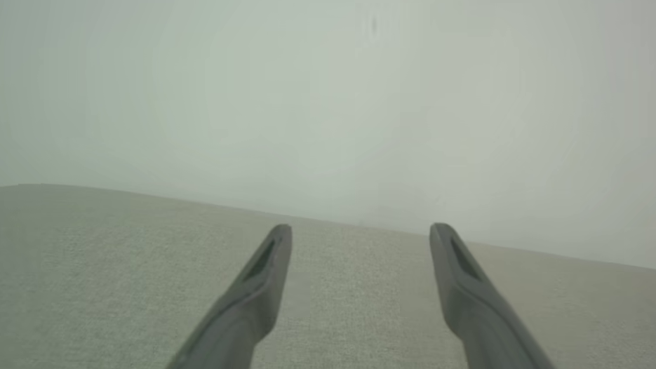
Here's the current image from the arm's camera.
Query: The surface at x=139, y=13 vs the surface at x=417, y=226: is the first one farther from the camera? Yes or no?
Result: no
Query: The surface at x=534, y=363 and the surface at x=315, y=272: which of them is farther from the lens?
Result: the surface at x=315, y=272
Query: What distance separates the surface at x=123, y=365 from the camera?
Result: 7.8 inches
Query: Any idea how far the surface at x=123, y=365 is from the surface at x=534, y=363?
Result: 8.9 inches
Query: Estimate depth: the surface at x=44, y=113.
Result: 20.8 inches
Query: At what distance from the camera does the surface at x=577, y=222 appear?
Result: 24.0 inches
